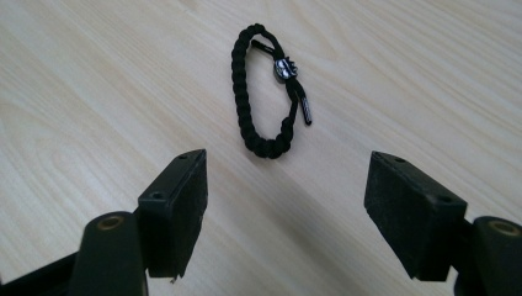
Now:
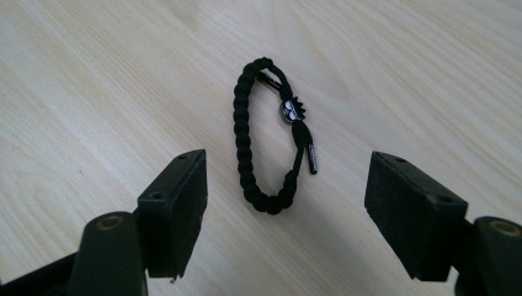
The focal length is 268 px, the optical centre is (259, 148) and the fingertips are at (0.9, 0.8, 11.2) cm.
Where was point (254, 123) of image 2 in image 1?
[251, 84]
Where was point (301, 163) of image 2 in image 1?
[296, 114]
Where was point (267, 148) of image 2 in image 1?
[264, 104]
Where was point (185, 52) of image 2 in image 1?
[186, 28]
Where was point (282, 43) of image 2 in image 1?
[273, 16]
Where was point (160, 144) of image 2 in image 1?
[167, 107]
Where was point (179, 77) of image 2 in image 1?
[181, 49]
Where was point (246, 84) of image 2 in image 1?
[242, 46]
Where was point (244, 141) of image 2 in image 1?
[242, 96]
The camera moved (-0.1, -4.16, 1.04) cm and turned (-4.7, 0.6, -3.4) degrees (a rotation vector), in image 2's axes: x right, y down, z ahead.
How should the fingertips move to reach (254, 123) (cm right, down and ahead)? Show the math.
Same point in image 1: (251, 84)
Lens distortion: small
Without the rotation = (251, 84) rotated by (4.7, -0.6, 3.4) degrees = (253, 60)
Disparity in y = 60 − 123 = -63 px
Pixels from centre = 60 − 148 = -88 px
Depth = (focal length × move down − pixels from centre × move ahead) ÷ disparity = (268 × (-4.16) − (-88) × 1.04) ÷ (-63) = (-1114.88 − (-91.52)) ÷ (-63) = -1023.36 ÷ (-63) = 16.2 cm
Right of the camera = (x − centre x) × depth ÷ focal length = (254 − 259) × 16.2 ÷ 268 = -0.3 cm
Down from the camera = (y − centre y) × depth ÷ focal length = (123 − 148) × 16.2 ÷ 268 = -1.5 cm
Offset = (right, down, depth) − fingertips = (-0.3, -1.5, 16.2) − (0.9, 0.8, 11.2) = (-1.2, -2.3, 5.0) cm
Between the fingers? no
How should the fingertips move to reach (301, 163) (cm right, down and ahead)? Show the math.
Same point in image 1: (296, 114)
Lens distortion: small
Without the rotation = (296, 114) rotated by (4.7, -0.6, 3.4) degrees = (296, 94)
Disparity in y = 94 − 163 = -69 px
Pixels from centre = 94 − 148 = -54 px
Depth = (focal length × move down − pixels from centre × move ahead) ÷ disparity = (268 × (-4.16) − (-54) × 1.04) ÷ (-69) = (-1114.88 − (-56.16)) ÷ (-69) = -1058.72 ÷ (-69) = 15.3 cm
Right of the camera = (x − centre x) × depth ÷ focal length = (301 − 259) × 15.3 ÷ 268 = 2.4 cm
Down from the camera = (y − centre y) × depth ÷ focal length = (163 − 148) × 15.3 ÷ 268 = 0.9 cm
Offset = (right, down, depth) − fingertips = (2.4, 0.9, 15.3) − (0.9, 0.8, 11.2) = (1.5, 0.1, 4.1) cm
Between the fingers? no
